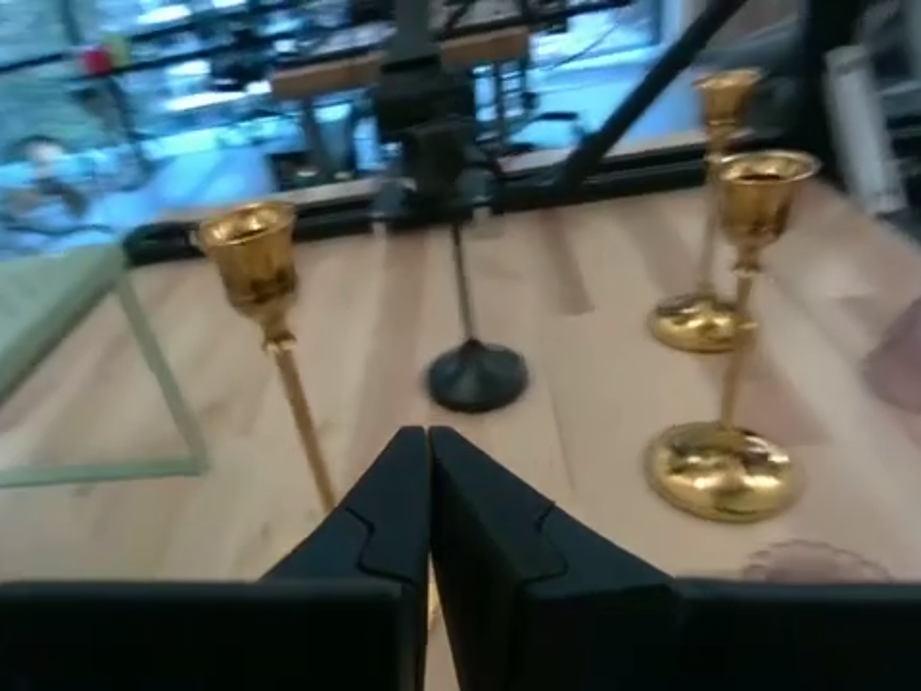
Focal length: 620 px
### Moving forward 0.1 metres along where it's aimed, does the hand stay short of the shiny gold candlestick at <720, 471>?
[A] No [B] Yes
B

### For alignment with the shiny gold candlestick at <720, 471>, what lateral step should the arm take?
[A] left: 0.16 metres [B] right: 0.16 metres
B

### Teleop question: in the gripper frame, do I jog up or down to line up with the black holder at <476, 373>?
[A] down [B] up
A

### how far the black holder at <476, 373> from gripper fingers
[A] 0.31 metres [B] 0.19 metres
A

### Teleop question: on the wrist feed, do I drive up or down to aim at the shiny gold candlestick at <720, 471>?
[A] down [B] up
A

